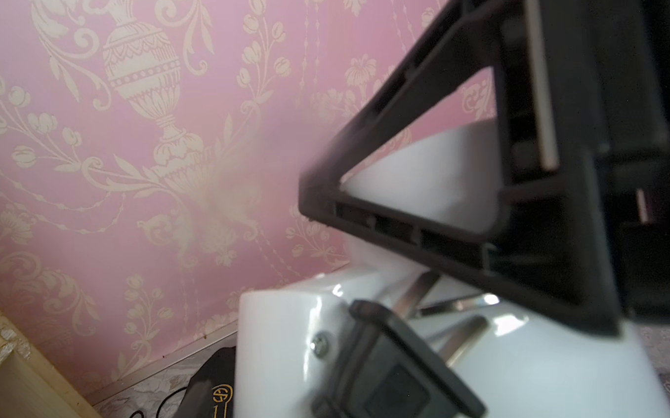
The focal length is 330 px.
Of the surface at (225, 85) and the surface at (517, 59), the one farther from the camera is the surface at (225, 85).
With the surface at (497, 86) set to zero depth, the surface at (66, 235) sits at 0.31 m.
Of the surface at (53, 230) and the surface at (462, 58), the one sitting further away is the surface at (53, 230).
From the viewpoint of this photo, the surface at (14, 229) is 0.35 m away.
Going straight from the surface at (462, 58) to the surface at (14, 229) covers 0.50 m.
